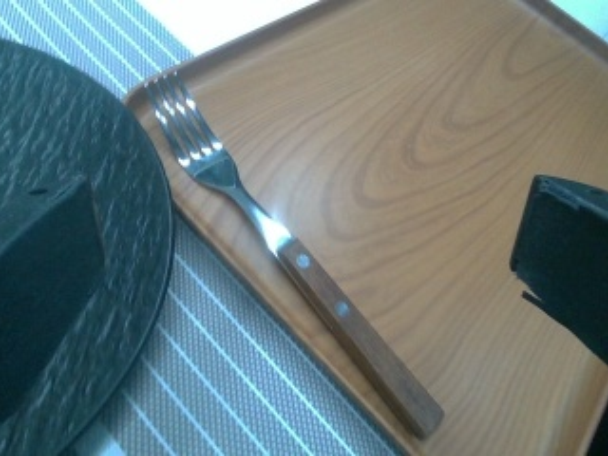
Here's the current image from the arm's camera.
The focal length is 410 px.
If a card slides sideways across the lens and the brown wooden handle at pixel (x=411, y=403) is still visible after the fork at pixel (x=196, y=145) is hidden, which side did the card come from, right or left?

Left

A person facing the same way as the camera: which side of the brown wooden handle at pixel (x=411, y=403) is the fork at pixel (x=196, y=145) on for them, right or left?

Left

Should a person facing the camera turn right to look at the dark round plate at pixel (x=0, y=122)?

Yes

